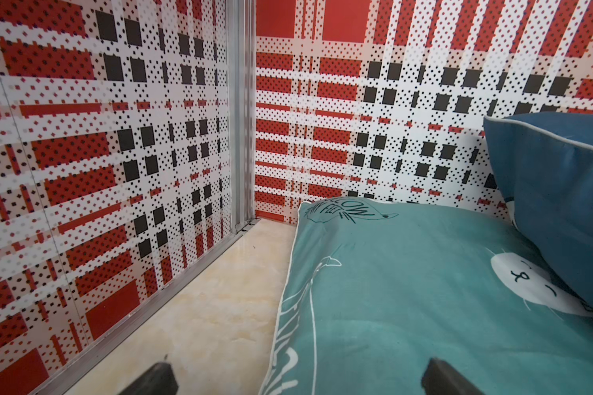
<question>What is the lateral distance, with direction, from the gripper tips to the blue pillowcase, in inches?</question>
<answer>Right by 10.3 inches</answer>
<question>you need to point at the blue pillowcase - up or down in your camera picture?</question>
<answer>Up</answer>
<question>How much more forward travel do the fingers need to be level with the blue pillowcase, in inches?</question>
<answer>Approx. 6.8 inches</answer>
